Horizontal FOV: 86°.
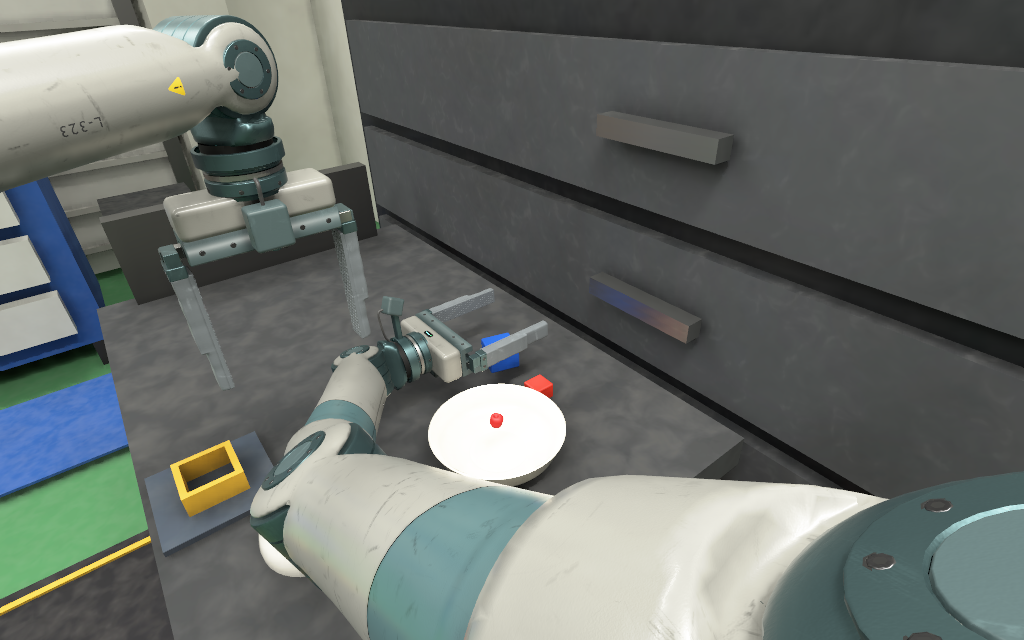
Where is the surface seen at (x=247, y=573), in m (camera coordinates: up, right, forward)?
(-0.280, -0.292, 0.611)

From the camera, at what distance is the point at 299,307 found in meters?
1.110

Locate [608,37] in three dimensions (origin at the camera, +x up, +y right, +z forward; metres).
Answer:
(0.407, 0.139, 0.796)

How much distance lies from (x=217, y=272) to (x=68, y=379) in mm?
1784

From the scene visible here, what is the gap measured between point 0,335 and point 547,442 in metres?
2.473

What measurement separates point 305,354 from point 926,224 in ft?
2.925

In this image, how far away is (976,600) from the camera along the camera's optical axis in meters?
0.080

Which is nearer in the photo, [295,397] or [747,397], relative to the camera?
[747,397]

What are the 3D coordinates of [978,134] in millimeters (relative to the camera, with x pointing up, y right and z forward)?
(163, 409, 485)

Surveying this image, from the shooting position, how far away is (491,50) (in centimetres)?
97.7

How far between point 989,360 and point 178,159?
12.009 ft

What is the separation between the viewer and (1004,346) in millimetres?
544

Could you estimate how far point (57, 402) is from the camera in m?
2.214

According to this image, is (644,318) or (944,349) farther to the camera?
(644,318)

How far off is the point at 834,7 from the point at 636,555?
64.5 cm

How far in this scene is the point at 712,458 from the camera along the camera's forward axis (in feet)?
2.398

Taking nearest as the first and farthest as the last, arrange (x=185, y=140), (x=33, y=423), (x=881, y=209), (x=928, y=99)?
(x=928, y=99) → (x=881, y=209) → (x=33, y=423) → (x=185, y=140)

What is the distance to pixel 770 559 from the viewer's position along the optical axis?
0.129 metres

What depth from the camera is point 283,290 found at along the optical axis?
117.4 cm

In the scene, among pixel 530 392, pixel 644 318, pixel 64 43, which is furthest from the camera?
pixel 644 318

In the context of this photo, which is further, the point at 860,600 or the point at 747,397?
the point at 747,397

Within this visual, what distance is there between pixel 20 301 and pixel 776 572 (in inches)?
112.61

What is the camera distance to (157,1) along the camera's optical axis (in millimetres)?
2688
